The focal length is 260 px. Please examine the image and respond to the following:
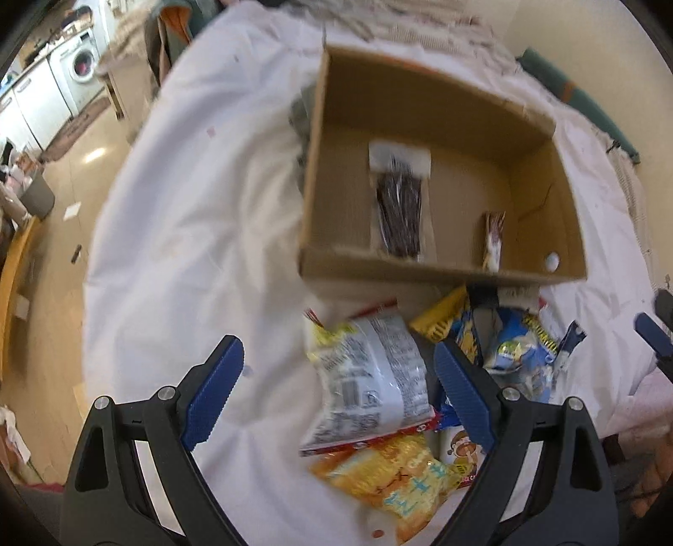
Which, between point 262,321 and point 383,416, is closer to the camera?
point 383,416

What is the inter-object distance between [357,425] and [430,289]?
0.142 m

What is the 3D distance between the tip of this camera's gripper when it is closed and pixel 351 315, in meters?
0.082

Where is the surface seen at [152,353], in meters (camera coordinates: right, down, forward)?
(-0.155, 0.070, 0.167)

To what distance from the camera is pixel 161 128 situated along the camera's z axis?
8.97 inches

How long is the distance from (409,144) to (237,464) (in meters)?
0.358

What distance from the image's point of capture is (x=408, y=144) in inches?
10.59

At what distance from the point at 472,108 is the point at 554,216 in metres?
0.153

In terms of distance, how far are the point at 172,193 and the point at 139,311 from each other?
0.132 metres

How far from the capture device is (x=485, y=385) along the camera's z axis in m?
0.071

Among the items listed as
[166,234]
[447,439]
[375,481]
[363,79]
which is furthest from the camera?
[166,234]

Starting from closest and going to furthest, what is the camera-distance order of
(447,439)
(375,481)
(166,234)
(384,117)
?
(375,481)
(447,439)
(166,234)
(384,117)

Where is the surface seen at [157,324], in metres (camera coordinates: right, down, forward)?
(-0.153, 0.046, 0.178)

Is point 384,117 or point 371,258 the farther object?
point 384,117

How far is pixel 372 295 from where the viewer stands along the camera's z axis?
0.721ft

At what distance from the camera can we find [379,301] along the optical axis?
0.718 ft

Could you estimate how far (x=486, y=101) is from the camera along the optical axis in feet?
0.624

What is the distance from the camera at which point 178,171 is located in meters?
0.242

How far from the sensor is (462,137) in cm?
25.6

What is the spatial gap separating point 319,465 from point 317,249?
15.6cm

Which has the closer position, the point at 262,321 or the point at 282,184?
the point at 262,321

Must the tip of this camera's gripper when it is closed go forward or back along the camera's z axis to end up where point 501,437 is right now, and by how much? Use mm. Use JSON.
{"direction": "back", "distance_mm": 82}

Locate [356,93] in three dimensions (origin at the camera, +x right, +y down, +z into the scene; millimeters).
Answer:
(18, -172, 210)

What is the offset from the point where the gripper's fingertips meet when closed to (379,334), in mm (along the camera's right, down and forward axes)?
(28, 10, 41)

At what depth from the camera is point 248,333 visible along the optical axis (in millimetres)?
189

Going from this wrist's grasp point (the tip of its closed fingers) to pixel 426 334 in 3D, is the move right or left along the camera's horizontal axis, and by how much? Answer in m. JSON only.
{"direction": "right", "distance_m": 0.064}

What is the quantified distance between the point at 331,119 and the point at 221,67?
0.729ft
